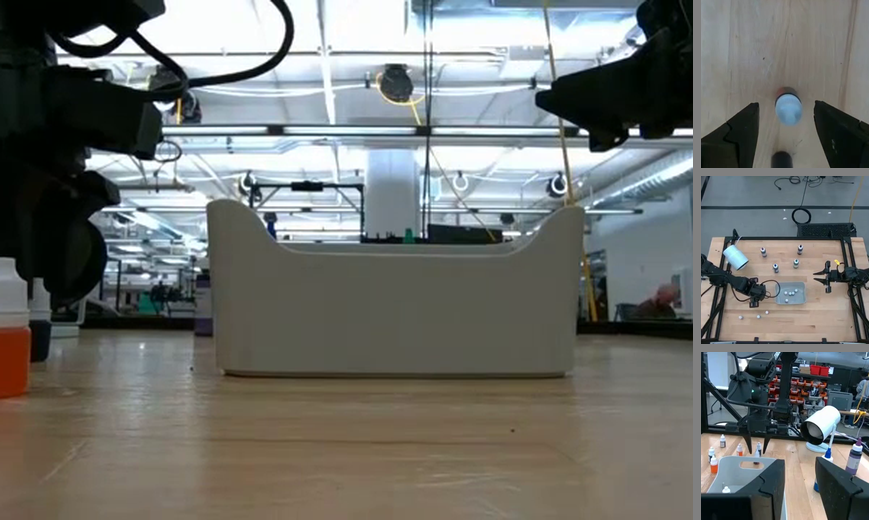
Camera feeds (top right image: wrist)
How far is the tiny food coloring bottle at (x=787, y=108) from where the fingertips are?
Close to 3 mm.

